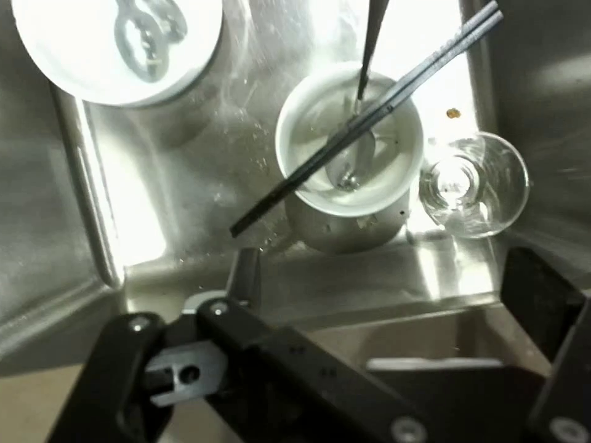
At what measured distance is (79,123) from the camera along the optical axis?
42.6cm

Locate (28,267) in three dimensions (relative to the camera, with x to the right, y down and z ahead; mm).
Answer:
(-206, 35, 350)

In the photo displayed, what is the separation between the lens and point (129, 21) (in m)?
0.378

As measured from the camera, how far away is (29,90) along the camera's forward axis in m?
0.388

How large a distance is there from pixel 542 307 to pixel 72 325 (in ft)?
1.092

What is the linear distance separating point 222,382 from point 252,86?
340 millimetres

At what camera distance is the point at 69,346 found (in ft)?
0.990

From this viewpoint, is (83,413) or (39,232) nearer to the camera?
(83,413)

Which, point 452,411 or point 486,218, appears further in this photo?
point 486,218

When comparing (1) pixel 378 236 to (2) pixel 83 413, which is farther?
(1) pixel 378 236

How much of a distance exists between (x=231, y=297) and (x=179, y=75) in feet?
0.942

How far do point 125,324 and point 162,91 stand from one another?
0.969 ft

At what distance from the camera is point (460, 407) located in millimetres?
84

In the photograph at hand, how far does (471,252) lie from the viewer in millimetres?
365

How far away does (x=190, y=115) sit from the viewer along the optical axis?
422 millimetres

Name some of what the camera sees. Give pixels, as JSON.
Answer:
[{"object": "glass", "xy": [475, 185]}]

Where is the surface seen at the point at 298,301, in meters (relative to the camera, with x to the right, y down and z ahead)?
(0.002, 0.056, 0.314)

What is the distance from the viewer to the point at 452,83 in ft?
1.263
